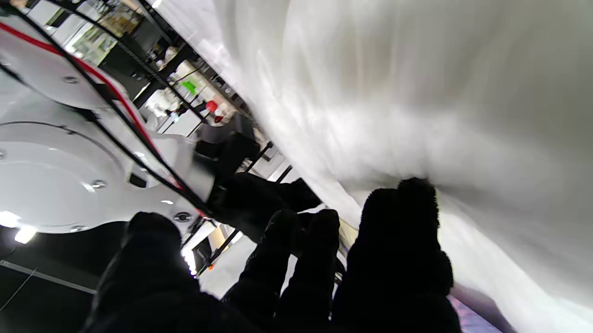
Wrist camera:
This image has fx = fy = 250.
measured depth of the point at (208, 174)	20.8 cm
extra camera distance the point at (208, 288) compared to the point at (164, 194)	75.6 cm
the point at (212, 138) range from camera	20.3 cm
shallower of the point at (173, 200) and the point at (267, 167)	the point at (173, 200)
depth reading for the point at (216, 182)	21.5 cm
